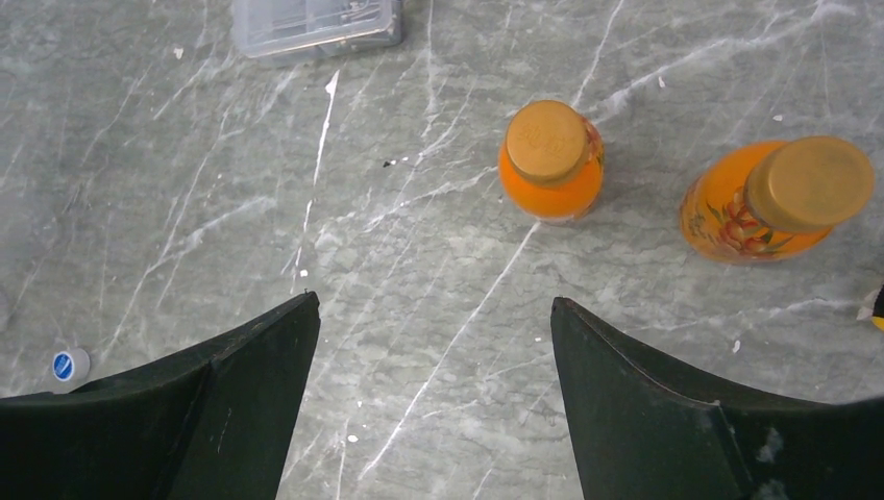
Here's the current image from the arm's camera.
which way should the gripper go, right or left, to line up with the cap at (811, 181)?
right
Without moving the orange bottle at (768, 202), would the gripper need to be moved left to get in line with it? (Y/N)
N
